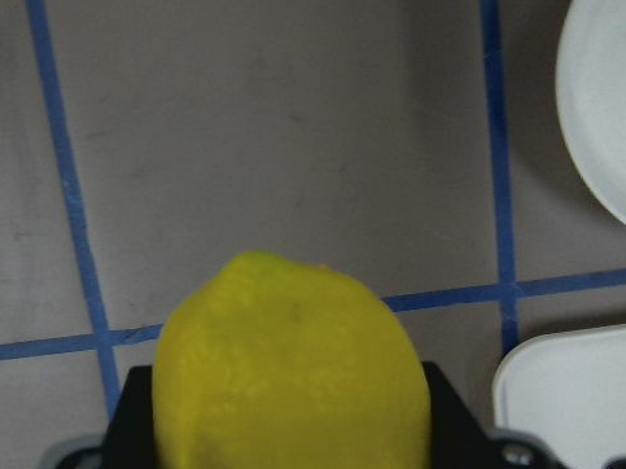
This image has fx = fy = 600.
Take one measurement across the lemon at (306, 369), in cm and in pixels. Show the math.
Real size ≈ 5.9 cm
Edge pixels: (154, 369), (421, 369)
Size in the image = 421 − 154 = 267 px
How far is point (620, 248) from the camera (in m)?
0.342
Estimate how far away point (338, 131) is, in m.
0.330
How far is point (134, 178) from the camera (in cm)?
33.6
